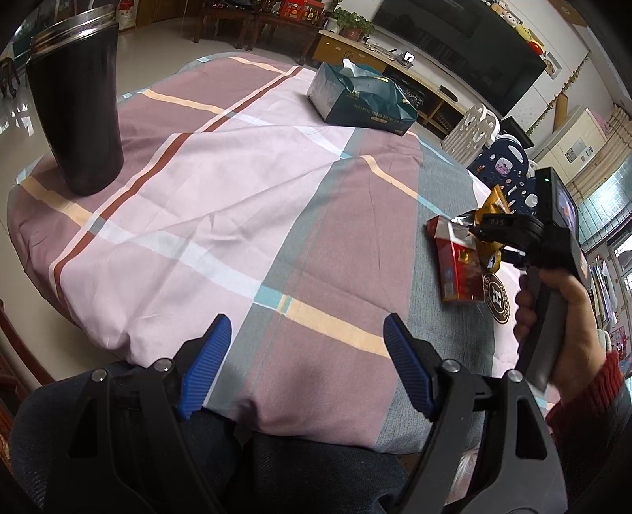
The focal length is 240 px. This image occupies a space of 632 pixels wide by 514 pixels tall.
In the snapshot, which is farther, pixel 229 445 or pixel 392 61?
pixel 392 61

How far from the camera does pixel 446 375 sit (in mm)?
66

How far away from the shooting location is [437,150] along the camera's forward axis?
422 millimetres

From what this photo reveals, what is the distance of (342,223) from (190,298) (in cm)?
14.4

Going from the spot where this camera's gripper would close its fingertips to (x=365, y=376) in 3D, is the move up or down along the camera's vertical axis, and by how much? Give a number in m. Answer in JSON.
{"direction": "down", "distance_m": 0.054}

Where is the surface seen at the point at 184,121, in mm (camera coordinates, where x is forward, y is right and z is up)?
(223, -139, 152)

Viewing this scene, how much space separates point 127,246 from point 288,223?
0.126 m

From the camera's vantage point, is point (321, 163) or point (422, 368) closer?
point (422, 368)

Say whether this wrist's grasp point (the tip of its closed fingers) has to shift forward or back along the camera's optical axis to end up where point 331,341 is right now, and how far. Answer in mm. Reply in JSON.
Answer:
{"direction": "forward", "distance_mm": 32}

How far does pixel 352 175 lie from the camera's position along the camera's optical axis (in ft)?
0.840

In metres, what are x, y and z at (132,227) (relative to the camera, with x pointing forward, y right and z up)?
(0.149, -0.131, 0.020)

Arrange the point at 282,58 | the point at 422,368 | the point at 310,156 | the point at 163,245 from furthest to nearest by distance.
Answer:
1. the point at 282,58
2. the point at 310,156
3. the point at 163,245
4. the point at 422,368

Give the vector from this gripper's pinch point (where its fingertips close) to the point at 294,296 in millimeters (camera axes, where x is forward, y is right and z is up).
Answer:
(39, -8, 5)

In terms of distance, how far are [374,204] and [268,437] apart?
235 mm

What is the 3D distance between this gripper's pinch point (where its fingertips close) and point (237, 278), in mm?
57

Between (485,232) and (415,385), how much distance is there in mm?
226

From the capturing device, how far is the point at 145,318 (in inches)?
4.67

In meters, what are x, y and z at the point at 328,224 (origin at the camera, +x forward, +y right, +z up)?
(0.213, 0.020, 0.026)

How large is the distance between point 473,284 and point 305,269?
189mm

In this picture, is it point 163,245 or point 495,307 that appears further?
point 495,307

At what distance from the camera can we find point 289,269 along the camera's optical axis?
0.179m

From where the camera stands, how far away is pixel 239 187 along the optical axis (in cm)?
20.1

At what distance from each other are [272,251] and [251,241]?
1.7cm

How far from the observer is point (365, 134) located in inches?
12.32

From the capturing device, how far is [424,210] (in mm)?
284

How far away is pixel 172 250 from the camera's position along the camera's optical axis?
0.458ft

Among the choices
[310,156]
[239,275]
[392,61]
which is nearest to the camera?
[239,275]
